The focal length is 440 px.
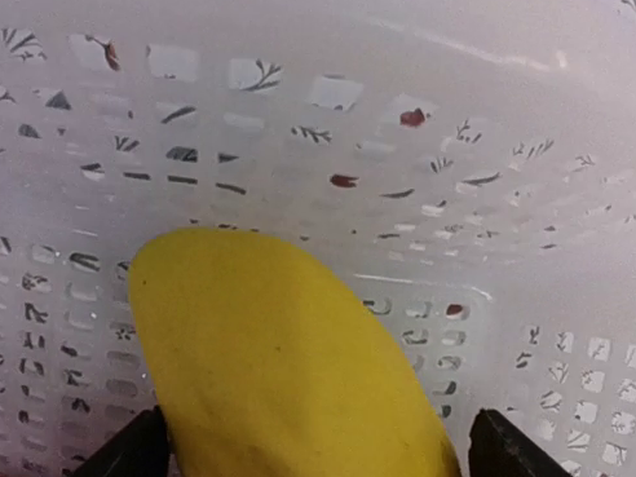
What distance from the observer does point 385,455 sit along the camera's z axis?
0.087m

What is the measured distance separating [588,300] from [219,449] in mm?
113

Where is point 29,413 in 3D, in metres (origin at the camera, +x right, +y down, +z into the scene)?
(-0.099, 0.062, 0.122)

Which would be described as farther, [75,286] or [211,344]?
[75,286]

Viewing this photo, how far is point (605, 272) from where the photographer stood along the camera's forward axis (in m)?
0.109

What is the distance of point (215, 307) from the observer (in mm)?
101

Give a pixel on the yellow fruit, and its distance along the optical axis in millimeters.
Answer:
(295,387), 91 millimeters

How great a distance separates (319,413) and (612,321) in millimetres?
91

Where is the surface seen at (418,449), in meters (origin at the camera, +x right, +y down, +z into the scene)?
(0.023, 0.048, 0.092)

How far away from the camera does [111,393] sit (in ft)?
0.422

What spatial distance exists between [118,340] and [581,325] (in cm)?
14.8

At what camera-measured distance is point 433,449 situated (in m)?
0.094

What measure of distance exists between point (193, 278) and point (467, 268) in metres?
0.082

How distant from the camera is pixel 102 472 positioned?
6.7cm

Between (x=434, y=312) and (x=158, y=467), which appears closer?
(x=158, y=467)

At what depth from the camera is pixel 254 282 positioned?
10.4 cm

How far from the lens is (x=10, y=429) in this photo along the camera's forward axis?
0.120m

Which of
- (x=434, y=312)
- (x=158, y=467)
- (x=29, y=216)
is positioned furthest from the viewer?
(x=434, y=312)
